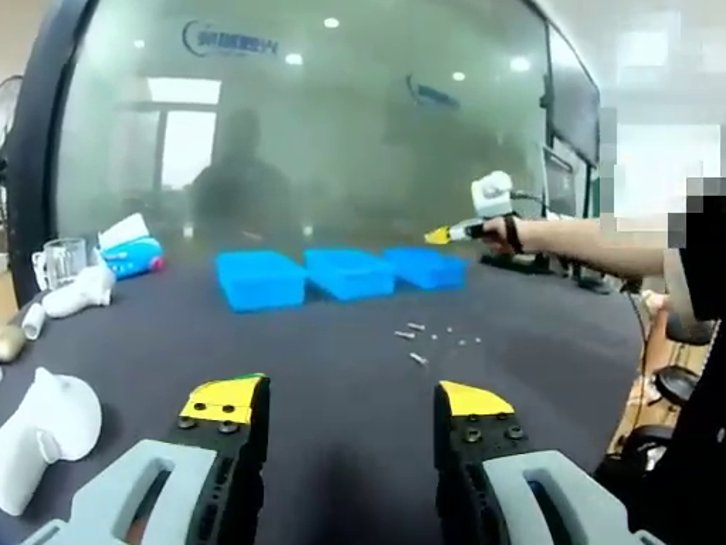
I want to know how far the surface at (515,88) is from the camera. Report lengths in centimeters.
The camera is 104.0 centimeters from the surface at (515,88).
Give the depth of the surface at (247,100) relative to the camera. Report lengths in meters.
Around 0.577 meters.
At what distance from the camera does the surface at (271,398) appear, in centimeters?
The surface at (271,398) sits about 23.8 centimeters away.
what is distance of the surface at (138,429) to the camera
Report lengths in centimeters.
It's 15.9 centimeters away.
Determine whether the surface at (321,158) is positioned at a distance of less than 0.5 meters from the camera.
no
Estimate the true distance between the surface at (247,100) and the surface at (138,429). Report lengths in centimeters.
Close to 67.4 centimeters.
